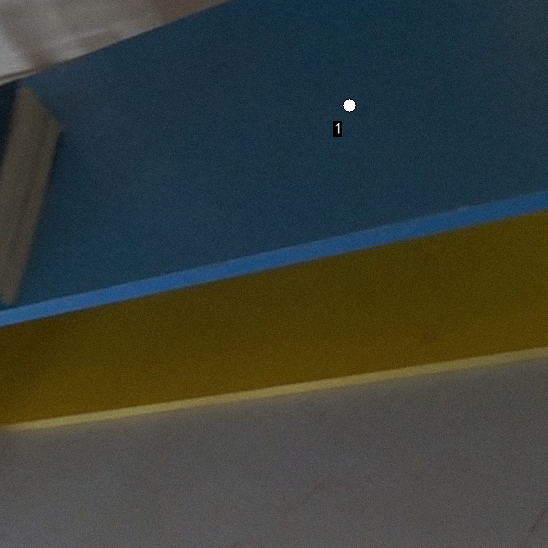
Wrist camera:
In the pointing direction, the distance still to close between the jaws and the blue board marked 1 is 24.1 centimeters.
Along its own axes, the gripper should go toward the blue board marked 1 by 3.7 centimeters right and 1.1 centimeters up.
